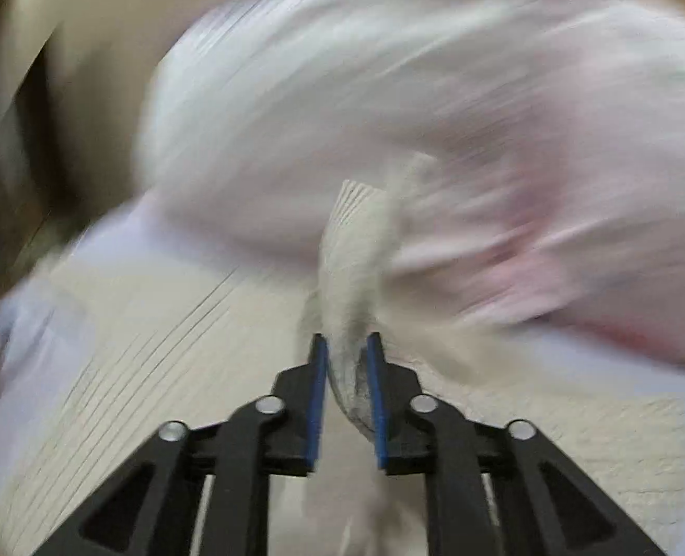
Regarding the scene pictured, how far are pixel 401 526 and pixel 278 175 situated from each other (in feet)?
0.993

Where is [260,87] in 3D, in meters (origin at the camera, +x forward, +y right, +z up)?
(0.269, -0.081, 0.186)

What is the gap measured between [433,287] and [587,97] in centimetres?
23.6

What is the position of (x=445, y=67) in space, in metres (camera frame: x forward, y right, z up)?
(0.215, 0.086, 0.175)

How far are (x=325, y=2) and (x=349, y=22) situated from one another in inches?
1.76

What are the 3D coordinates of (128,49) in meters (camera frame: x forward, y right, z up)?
(0.492, -0.521, 0.543)

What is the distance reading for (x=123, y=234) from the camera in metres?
0.433

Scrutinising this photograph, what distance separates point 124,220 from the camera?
18.75 inches

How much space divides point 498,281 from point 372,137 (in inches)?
6.97

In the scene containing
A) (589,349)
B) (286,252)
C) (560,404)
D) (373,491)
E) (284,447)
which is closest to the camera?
(284,447)

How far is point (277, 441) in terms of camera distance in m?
0.072

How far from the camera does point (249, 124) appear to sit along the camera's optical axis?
286 millimetres

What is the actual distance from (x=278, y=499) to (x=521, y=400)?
18.2 cm

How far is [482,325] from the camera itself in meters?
0.258

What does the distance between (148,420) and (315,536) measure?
0.151m

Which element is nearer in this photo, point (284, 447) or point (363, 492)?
point (284, 447)

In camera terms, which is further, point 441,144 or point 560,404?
point 441,144

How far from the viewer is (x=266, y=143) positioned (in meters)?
0.287

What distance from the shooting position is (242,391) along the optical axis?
22.4 centimetres

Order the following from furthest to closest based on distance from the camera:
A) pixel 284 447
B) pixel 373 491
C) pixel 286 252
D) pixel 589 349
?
pixel 286 252 → pixel 589 349 → pixel 373 491 → pixel 284 447

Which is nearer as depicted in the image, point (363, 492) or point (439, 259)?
point (363, 492)

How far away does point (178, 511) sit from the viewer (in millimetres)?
51

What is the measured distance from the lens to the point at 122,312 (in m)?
0.291
